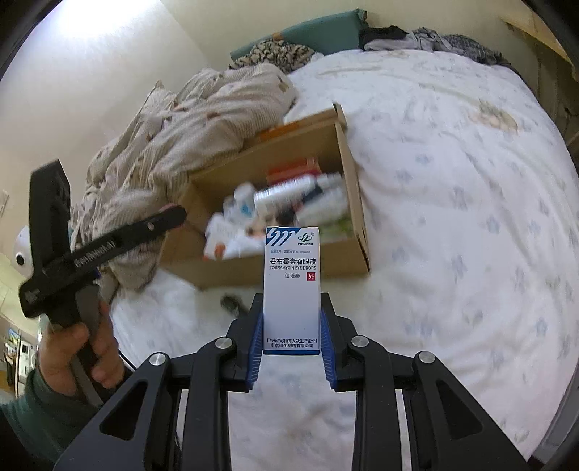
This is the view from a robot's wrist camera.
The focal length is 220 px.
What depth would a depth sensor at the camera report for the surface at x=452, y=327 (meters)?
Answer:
0.174
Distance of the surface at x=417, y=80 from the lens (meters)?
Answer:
0.404
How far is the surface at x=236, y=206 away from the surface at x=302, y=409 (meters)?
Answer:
0.286
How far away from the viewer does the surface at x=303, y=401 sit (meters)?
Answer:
0.199
